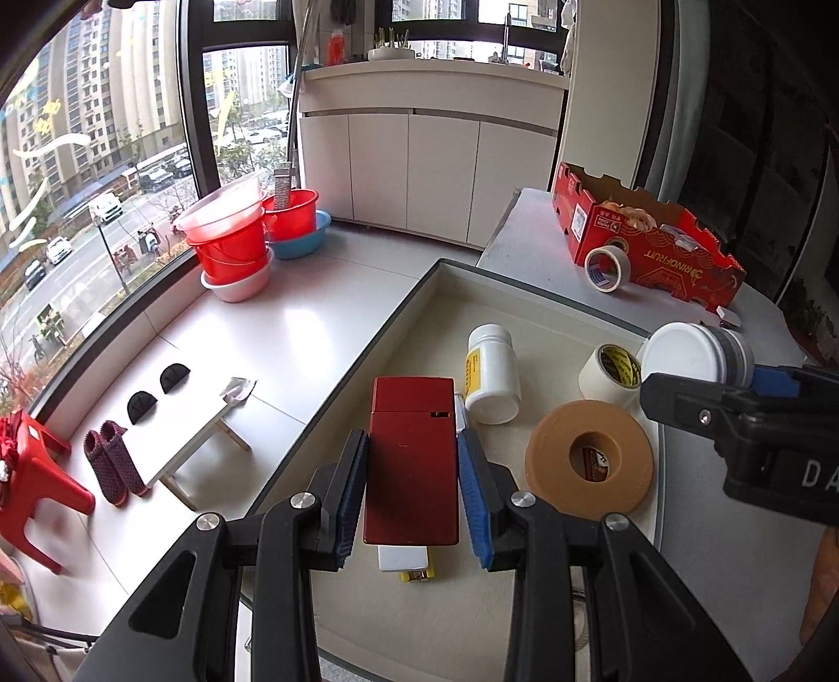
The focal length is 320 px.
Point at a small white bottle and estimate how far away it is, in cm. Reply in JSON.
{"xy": [493, 392], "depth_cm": 17.8}
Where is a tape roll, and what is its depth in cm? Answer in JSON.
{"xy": [583, 434], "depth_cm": 17.1}
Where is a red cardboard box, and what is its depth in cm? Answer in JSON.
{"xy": [680, 259], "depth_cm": 30.0}
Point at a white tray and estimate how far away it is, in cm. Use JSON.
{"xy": [447, 626], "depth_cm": 12.0}
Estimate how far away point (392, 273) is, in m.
1.27
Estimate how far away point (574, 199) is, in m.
0.37
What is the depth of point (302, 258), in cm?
135.3
